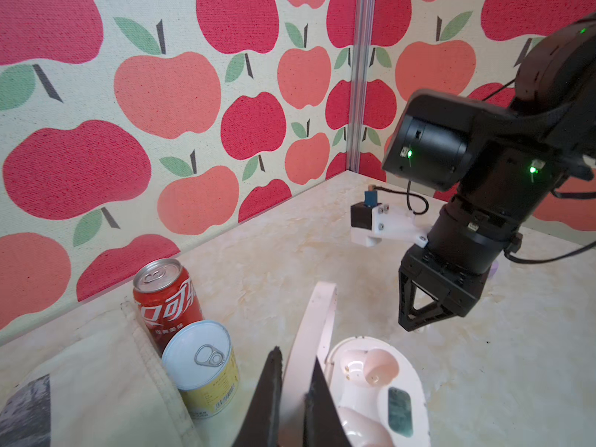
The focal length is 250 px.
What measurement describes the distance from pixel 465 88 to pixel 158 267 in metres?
0.717

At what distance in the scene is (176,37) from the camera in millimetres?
425

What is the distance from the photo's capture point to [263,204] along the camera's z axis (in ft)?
2.228

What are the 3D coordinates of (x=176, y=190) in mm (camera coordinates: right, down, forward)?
(-249, -64, 505)

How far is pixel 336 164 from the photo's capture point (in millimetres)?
845

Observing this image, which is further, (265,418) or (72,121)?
(72,121)

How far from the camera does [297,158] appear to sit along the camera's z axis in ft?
2.336

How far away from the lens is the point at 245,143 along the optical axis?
1.916 feet

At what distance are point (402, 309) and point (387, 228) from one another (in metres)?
0.081

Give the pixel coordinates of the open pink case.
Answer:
(375, 387)

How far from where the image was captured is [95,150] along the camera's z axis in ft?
1.292

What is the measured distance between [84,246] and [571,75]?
0.608 meters

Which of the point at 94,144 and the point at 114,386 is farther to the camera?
the point at 94,144

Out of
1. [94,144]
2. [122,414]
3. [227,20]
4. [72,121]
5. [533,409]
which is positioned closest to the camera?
[122,414]

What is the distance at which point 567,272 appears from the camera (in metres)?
0.441

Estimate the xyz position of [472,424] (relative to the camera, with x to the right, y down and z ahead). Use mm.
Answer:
(184, 198, 272)

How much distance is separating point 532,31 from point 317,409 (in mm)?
719

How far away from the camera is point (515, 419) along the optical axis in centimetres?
27.3
